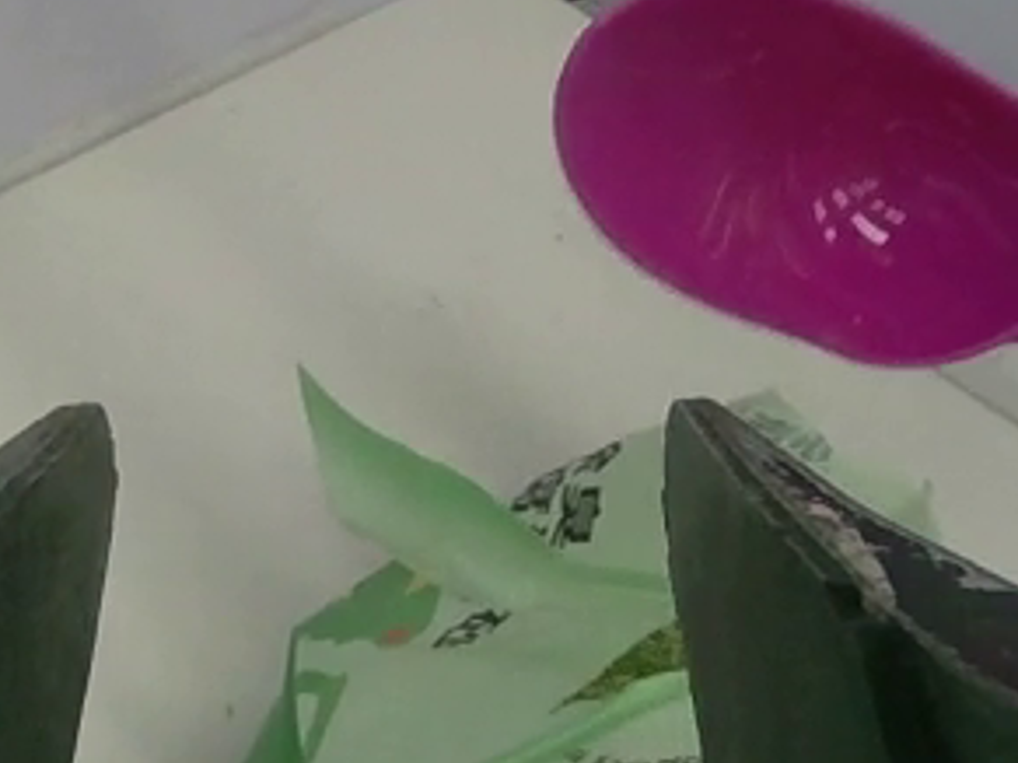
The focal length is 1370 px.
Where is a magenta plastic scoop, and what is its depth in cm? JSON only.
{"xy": [767, 138], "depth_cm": 23.9}
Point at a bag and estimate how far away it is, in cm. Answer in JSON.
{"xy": [502, 705], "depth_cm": 40.5}
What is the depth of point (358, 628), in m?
0.496
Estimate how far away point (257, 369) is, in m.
0.743
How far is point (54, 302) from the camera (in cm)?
76.8
